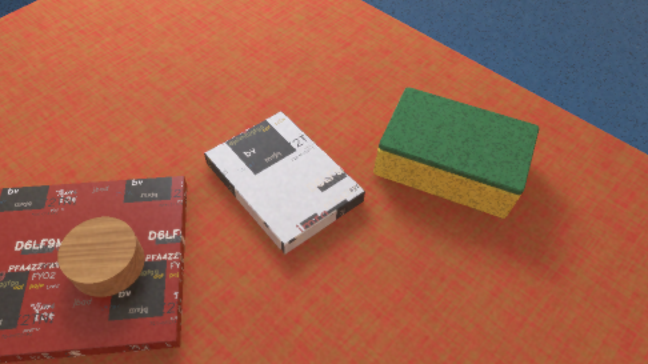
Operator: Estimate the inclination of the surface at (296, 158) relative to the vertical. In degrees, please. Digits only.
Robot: 90
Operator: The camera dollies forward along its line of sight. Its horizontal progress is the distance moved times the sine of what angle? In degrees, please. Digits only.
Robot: 37
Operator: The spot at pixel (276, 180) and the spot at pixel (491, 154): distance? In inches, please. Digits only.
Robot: 6.5
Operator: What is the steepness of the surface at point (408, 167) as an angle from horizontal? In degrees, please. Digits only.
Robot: 89
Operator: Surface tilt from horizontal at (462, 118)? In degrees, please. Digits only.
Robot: 0
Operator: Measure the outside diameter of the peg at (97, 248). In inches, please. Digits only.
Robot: 2.0
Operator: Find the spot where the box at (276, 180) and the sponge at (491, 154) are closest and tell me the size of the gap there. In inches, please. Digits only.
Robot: 1.0
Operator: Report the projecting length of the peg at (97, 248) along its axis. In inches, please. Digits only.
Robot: 0.8
